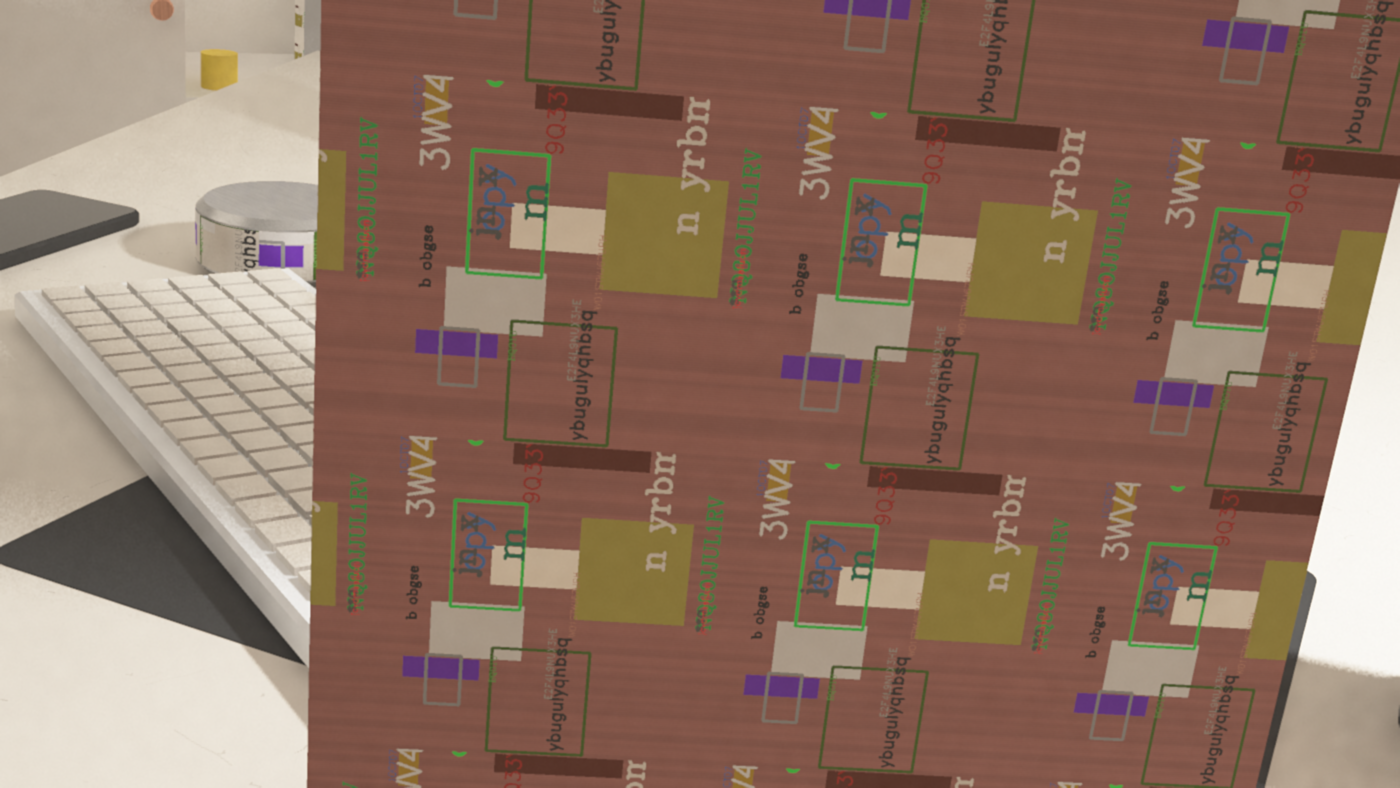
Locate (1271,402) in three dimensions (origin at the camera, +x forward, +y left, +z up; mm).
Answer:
(333, -108, -2)

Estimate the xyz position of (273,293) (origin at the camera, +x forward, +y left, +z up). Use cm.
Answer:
(81.2, 19.7, 4.6)

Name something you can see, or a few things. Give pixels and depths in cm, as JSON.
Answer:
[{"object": "can", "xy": [258, 228], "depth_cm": 85.8}]

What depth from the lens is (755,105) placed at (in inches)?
12.10

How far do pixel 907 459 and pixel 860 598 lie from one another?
30 mm

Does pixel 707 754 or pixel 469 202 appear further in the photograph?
pixel 707 754

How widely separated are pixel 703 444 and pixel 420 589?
6.1 cm

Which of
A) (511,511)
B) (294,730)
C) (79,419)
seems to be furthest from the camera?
(79,419)

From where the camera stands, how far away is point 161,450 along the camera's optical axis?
0.64 m

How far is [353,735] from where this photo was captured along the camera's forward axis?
347 millimetres

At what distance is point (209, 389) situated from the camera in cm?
69.1

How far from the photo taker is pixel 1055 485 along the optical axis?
1.104 ft

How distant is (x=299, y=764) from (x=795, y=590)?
0.668 ft

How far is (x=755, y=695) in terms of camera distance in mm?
349

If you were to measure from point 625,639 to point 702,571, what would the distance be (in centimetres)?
2.1

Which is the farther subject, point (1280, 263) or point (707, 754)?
point (707, 754)

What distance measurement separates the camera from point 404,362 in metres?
0.32

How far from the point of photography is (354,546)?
1.092 ft
